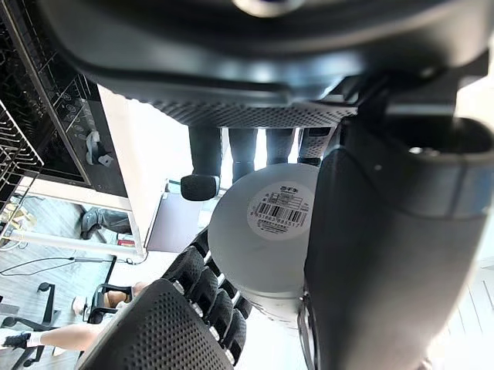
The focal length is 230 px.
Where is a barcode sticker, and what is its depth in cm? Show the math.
Location: (280, 210)
Edges: (280, 183), (280, 239)
Size in the image = 239 - 183 = 56 px
True size ≈ 2.7 cm
Depth = focal length · true size / size in the image = 230 · 2.7 / 56 = 11.1 cm
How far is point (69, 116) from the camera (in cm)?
44.5
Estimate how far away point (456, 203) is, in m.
0.039
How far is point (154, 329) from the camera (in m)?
0.091
